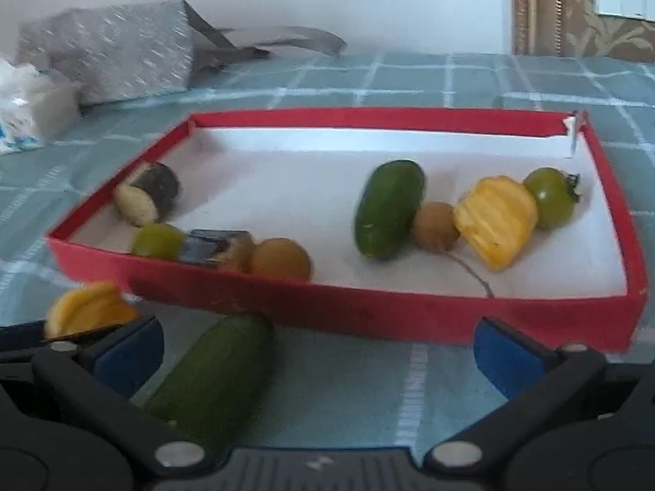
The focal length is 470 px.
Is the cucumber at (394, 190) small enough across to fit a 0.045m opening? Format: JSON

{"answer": true}

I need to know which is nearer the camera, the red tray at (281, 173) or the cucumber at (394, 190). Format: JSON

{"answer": "cucumber"}

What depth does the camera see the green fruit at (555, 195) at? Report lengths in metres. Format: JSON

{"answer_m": 0.231}

